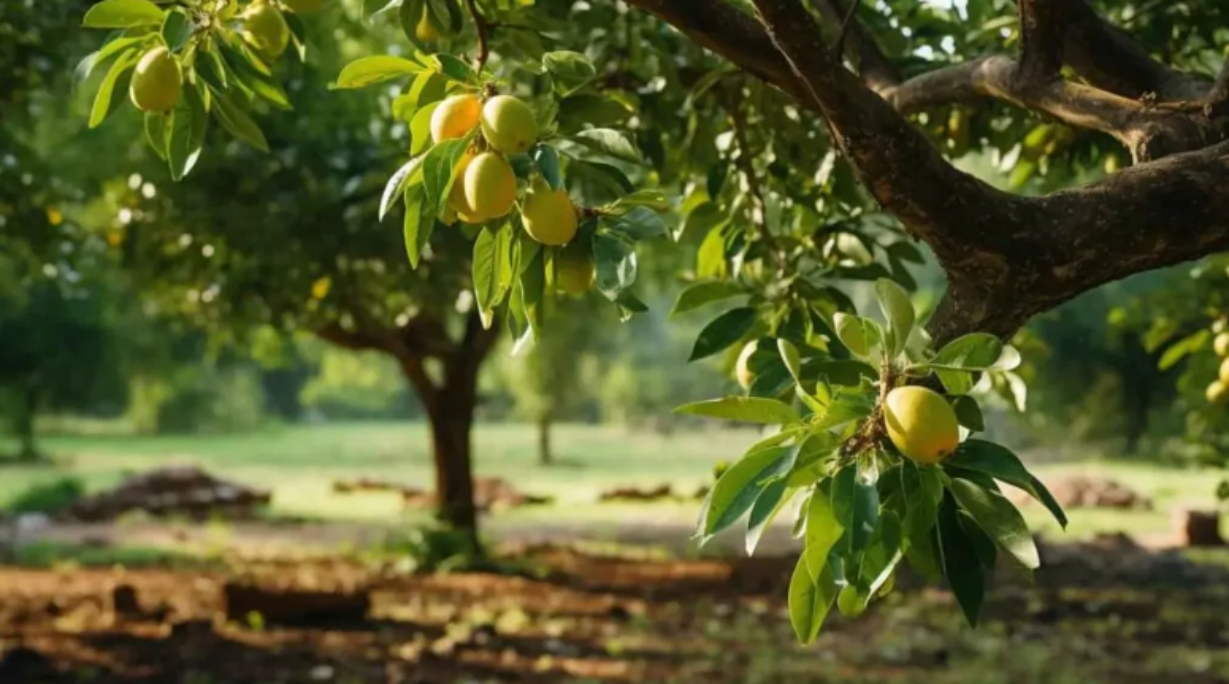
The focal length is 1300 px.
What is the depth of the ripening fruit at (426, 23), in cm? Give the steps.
Opposite edges: (424, 4), (438, 37)
Real size ≈ 5.1 cm
Size in pixels = √((438 − 424)² + (37 − 4)²) = 36 px
Depth = focal length × real size / size in pixels = 1300 × 5.1 / 36 = 184.2 cm
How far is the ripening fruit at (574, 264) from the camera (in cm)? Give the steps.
Opposite edges: (574, 239), (574, 295)
Real size ≈ 6.3 cm
Size in pixels = 295 − 239 = 56 px
Depth = focal length × real size / size in pixels = 1300 × 6.3 / 56 = 146.2 cm
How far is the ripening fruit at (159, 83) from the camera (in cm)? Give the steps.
Opposite edges: (157, 46), (157, 112)
Real size ≈ 8.3 cm
Size in pixels = 112 − 46 = 66 px
Depth = focal length × real size / size in pixels = 1300 × 8.3 / 66 = 163.5 cm
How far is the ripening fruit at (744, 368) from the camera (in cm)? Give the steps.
Opposite edges: (751, 340), (743, 389)
Real size ≈ 6.8 cm
Size in pixels = √((751 − 743)² + (389 − 340)²) = 50 px
Depth = focal length × real size / size in pixels = 1300 × 6.8 / 50 = 176.8 cm
